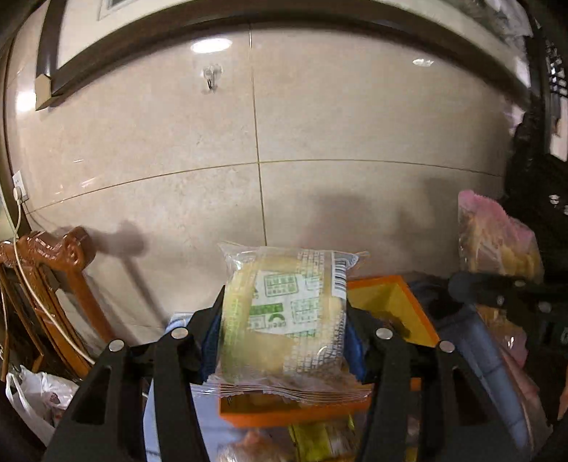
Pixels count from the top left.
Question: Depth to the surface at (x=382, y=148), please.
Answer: The depth is 12.0 inches.

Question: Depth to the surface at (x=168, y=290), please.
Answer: The depth is 16.8 inches.

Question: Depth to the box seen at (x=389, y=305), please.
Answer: The depth is 16.6 inches.

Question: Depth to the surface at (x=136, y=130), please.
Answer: The depth is 10.3 inches.

